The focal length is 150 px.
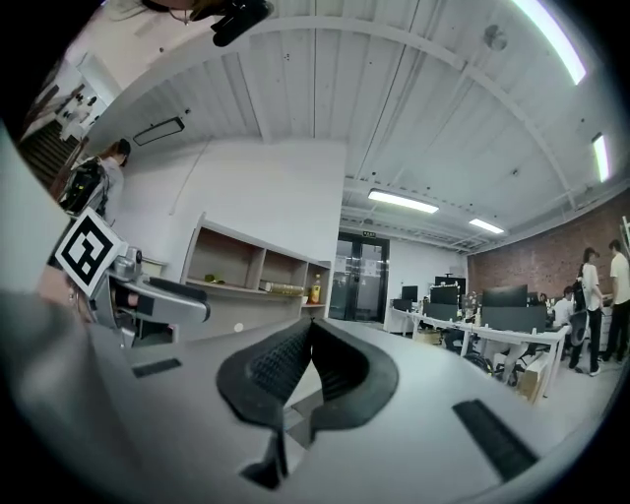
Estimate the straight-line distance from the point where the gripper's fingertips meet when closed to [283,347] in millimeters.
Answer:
37

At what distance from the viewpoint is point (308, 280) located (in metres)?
1.097

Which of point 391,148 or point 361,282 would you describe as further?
point 361,282

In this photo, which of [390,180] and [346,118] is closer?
[346,118]

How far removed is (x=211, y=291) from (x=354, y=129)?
2.051 metres

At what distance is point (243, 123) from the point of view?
148.0 cm

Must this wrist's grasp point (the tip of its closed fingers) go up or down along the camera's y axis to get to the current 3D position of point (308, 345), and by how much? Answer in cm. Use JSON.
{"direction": "down", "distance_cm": 1.9}

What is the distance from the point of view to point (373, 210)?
9.203 feet

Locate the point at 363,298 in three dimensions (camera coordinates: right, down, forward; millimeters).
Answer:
(1254, 1338, 3648)

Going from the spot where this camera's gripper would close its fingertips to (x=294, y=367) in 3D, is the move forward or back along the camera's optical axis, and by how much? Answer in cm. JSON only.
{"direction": "back", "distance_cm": 2.6}

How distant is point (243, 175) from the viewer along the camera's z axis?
4.829 ft

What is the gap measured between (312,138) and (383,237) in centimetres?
327.0

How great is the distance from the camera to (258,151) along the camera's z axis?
1.572 m

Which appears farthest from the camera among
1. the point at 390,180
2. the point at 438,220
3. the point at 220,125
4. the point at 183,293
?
the point at 438,220

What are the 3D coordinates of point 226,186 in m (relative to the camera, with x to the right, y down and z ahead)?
(-0.974, -0.669, 1.434)

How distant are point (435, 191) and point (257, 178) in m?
2.814

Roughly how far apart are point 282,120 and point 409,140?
1554 mm

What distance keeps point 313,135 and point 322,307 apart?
1.955 m

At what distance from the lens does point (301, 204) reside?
4.536 ft

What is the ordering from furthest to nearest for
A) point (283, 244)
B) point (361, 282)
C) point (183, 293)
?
1. point (361, 282)
2. point (283, 244)
3. point (183, 293)

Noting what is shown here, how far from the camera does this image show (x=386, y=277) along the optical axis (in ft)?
12.273

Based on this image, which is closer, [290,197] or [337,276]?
[290,197]

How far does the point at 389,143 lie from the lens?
60.07 inches

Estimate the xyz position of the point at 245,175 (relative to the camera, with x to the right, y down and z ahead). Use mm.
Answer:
(-773, -794, 1471)

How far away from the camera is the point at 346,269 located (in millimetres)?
3814

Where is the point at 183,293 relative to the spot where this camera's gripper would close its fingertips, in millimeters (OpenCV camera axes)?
(-138, -2, 22)

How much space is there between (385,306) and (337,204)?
328.6 cm
